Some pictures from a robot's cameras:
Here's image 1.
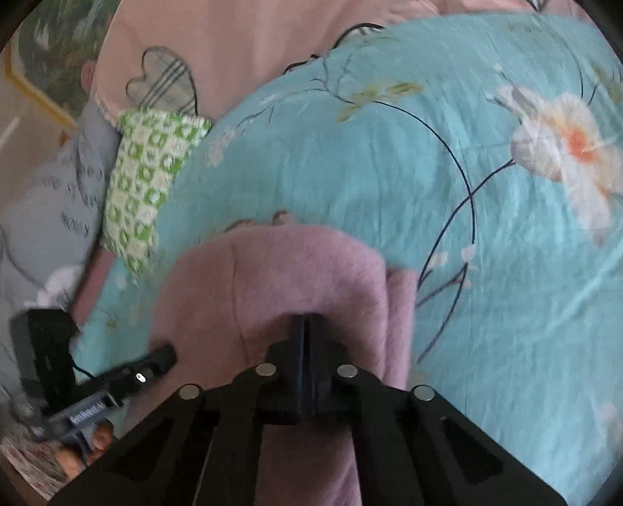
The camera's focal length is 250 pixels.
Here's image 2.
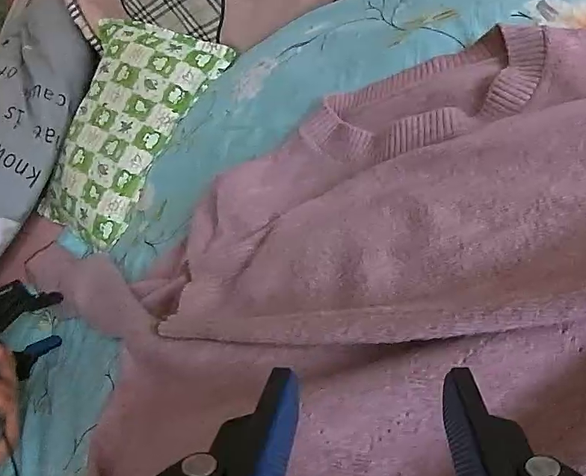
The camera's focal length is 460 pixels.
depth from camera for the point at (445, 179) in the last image 25.1 centimetres
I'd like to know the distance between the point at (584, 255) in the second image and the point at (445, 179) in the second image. 9.7 centimetres
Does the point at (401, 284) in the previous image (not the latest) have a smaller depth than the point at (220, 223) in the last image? yes
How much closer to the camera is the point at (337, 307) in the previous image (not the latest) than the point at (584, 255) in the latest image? 5.9 centimetres
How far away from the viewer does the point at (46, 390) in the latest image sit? 47.3 centimetres
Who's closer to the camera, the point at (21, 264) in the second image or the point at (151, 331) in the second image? the point at (151, 331) in the second image
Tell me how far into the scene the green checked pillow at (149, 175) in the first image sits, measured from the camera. 38.8 centimetres
